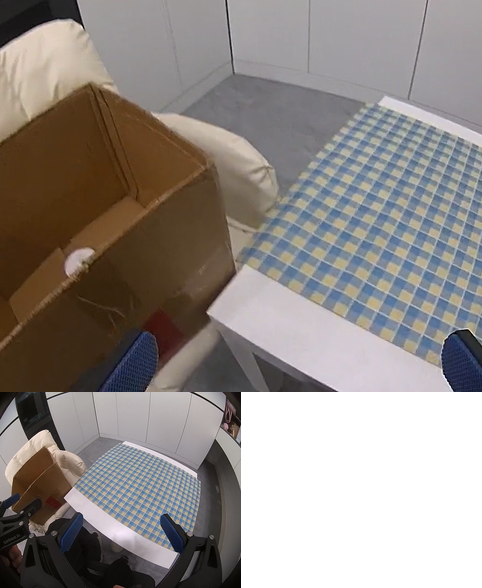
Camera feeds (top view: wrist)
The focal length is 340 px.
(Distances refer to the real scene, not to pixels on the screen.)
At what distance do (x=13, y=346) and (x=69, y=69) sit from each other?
0.503m

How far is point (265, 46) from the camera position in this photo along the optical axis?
1523 mm

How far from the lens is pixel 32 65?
522mm

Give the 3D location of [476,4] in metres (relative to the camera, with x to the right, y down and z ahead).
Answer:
(0.769, -0.700, 0.845)

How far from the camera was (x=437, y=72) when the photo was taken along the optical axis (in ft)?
3.694

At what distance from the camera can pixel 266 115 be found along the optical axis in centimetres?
143.4

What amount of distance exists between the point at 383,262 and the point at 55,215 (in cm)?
47.5

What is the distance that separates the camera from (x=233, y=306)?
36.8 centimetres

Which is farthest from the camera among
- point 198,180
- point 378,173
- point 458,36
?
point 458,36

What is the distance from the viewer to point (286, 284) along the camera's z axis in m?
0.378

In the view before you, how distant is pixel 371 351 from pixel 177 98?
1.440 m

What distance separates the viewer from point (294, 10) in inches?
51.31

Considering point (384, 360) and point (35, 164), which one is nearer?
point (384, 360)

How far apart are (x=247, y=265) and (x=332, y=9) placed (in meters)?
1.216

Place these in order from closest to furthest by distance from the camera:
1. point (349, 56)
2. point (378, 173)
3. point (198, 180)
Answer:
point (198, 180)
point (378, 173)
point (349, 56)

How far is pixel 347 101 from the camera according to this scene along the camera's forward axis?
146.2 centimetres

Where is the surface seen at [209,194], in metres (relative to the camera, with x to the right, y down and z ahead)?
(-0.027, -0.002, 0.298)

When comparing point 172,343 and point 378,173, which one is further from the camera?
point 378,173

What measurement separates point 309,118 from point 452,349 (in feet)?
4.528

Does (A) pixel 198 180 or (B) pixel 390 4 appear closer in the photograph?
(A) pixel 198 180

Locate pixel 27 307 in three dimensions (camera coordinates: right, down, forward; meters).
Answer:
(-0.334, 0.156, 0.431)

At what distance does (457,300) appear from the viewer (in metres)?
0.332

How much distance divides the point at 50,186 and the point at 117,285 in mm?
273
